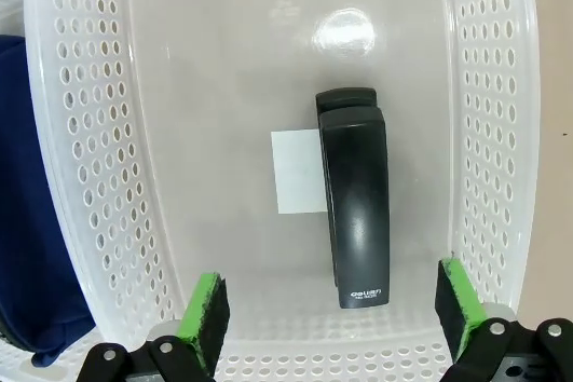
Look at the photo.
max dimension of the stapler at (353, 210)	0.12 meters.
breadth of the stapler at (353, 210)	0.03 meters.
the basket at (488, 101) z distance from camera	0.18 meters.
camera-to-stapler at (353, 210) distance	0.18 meters.
